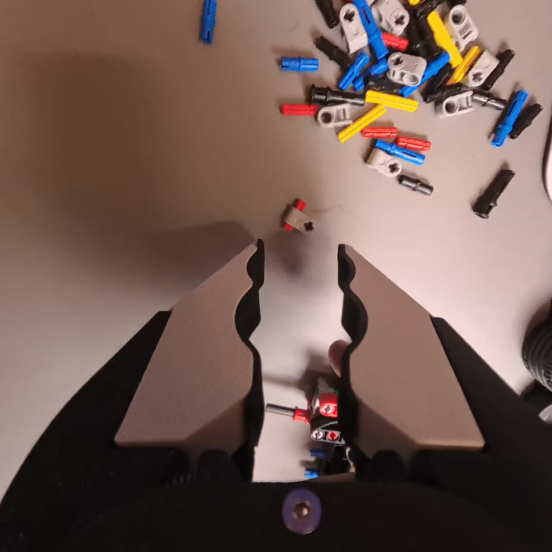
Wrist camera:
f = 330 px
Identify whichever of pixel <232, 425> and the small subassembly at <326, 413> lies farther from the camera. Reply in plain English.
The small subassembly at <326, 413>.
What's the distance from my viewpoint to the red pin at <301, 205>? Give it in centimeters. Reply in plain English.
About 15.9 centimeters.
So how far is the small subassembly at <326, 413> from the red pin at <301, 205>? Give it in centimeters. Reply in plain English.
approx 10.2 centimeters
Can you tell how far pixel <39, 275> is from the camera? Give it in centimeters. Reply in plain English.
Maybe 17.7 centimeters.
what is distance of pixel <304, 214> to the camera
Give it in centimeters. Reply in plain English.
Its depth is about 16.0 centimeters.
For this image, determine the depth of pixel <147, 31>. Give it in centimeters. Reply in plain English.
Somewhere near 14.4 centimeters.
